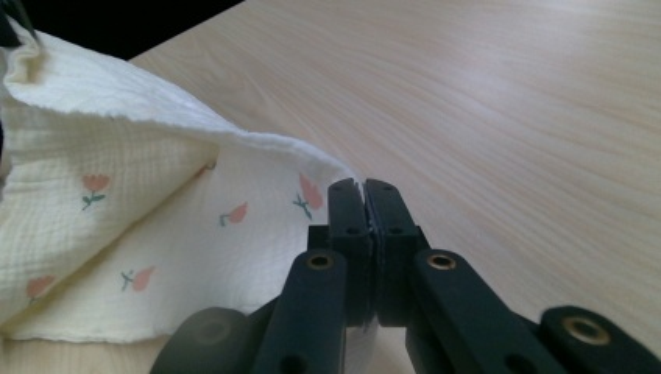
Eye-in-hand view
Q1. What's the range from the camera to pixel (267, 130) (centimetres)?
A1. 28.7 centimetres

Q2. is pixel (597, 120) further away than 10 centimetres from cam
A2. yep

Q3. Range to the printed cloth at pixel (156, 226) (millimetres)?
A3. 224 millimetres

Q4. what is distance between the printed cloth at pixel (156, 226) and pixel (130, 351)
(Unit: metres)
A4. 0.075 metres

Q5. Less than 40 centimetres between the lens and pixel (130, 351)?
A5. yep

